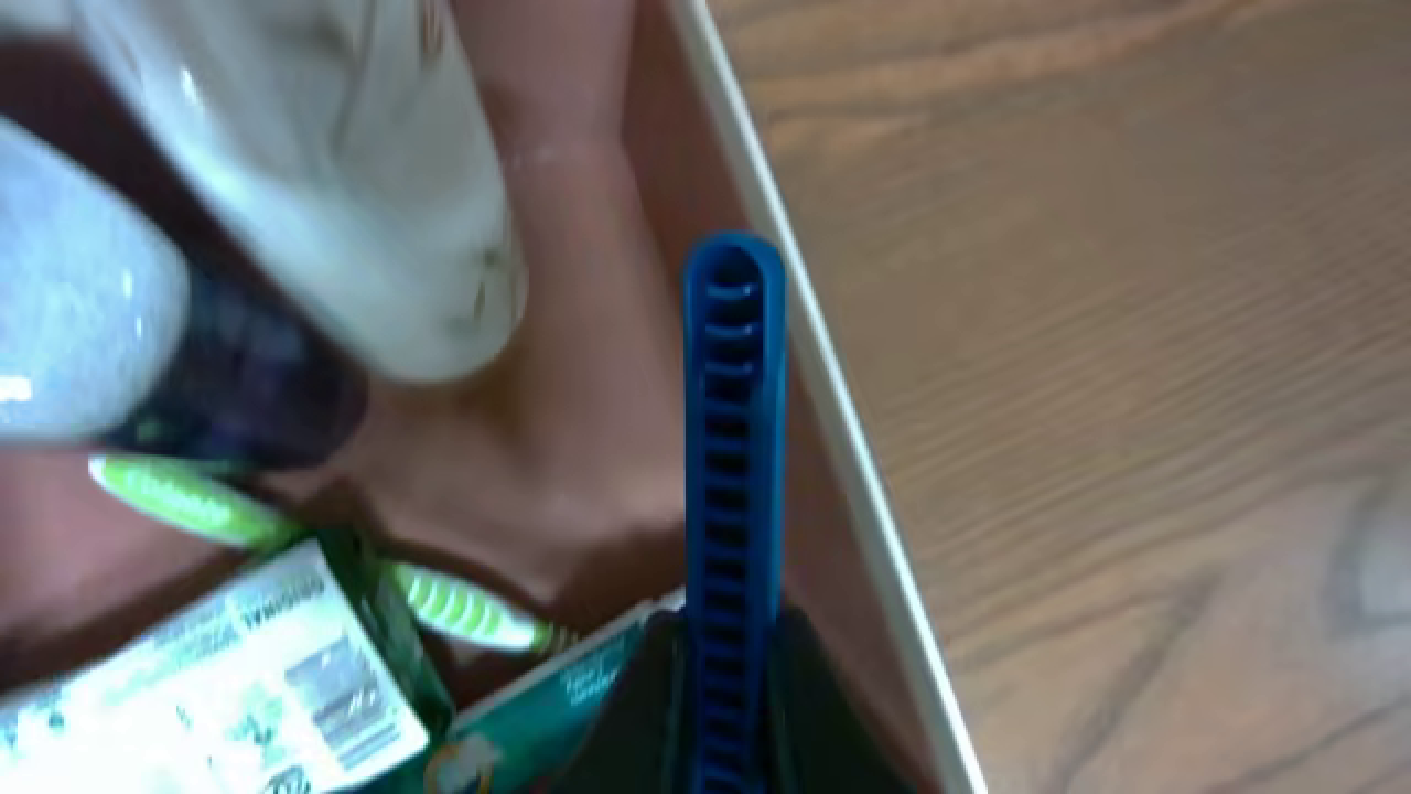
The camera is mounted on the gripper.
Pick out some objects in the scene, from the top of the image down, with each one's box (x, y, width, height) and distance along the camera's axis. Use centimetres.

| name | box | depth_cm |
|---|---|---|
| open box | [0, 0, 983, 794] | 19.8 |
| white plastic bottle | [75, 0, 452, 382] | 8.3 |
| white plastic bottle | [0, 117, 366, 353] | 9.7 |
| green plastic interdental brush | [88, 454, 487, 199] | 17.0 |
| green and white box | [0, 532, 450, 262] | 14.7 |

